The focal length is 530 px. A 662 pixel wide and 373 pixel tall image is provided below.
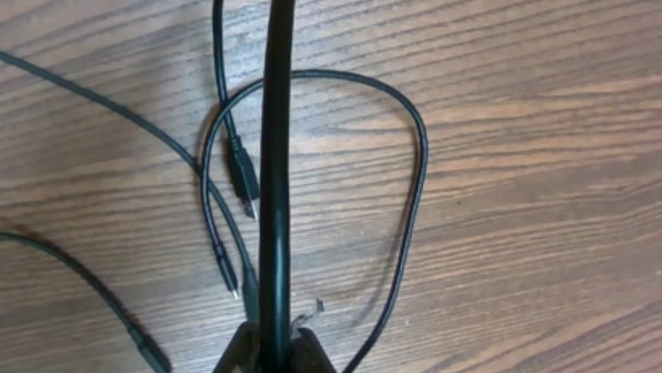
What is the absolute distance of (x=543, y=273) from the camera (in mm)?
374

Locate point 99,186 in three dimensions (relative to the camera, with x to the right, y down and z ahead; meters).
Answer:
(-0.129, 0.000, 0.280)

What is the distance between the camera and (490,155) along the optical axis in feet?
1.141

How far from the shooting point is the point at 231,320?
1.033ft

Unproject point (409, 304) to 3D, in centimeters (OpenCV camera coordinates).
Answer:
(5.0, 7.6, 34.8)

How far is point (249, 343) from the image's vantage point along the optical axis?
83mm

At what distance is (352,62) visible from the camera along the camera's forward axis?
1.023 feet

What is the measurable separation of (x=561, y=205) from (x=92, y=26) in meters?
0.316

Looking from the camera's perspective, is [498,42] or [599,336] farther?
[599,336]

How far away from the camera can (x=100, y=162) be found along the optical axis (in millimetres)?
279

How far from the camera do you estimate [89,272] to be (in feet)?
0.938

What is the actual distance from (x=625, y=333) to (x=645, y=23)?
219mm

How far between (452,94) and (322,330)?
0.553 feet

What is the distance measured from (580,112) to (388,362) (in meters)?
0.209

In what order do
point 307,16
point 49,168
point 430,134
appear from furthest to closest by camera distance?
point 430,134 → point 307,16 → point 49,168

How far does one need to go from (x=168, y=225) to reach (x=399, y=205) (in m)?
0.142

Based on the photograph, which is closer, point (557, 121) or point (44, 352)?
point (44, 352)

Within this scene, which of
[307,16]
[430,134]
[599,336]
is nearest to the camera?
[307,16]

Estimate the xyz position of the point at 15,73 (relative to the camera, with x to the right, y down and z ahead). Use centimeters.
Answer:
(-16.6, -5.9, 25.9)

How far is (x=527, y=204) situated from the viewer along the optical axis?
36.2 centimetres

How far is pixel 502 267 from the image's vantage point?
36.4cm

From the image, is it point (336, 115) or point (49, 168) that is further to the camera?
point (336, 115)

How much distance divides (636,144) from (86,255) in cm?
36.7
